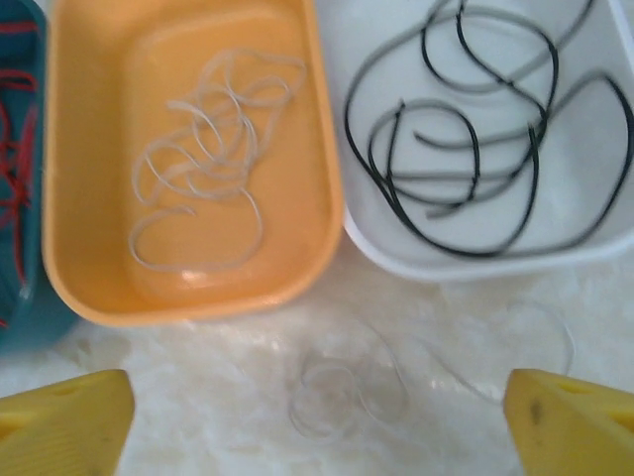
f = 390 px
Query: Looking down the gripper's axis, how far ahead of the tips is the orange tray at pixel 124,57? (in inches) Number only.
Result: 10.1
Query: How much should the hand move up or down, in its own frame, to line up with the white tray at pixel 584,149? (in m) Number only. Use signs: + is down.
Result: -0.022
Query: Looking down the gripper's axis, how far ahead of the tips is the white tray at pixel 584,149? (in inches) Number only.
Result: 6.5
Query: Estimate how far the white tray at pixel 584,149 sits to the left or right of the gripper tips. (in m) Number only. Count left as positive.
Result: -0.162
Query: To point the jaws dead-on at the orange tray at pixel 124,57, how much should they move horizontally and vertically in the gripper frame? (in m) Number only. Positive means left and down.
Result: (0.146, -0.071)
